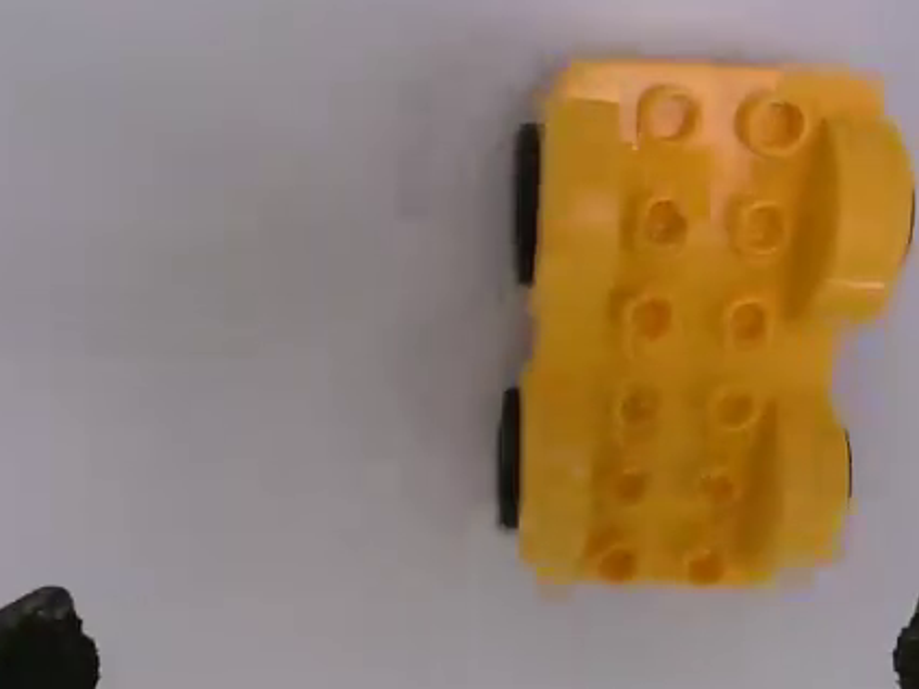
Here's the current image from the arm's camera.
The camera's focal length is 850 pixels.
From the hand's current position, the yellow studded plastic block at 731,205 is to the right.
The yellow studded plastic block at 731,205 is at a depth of 5 inches.
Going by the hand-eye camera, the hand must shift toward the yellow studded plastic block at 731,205 up.
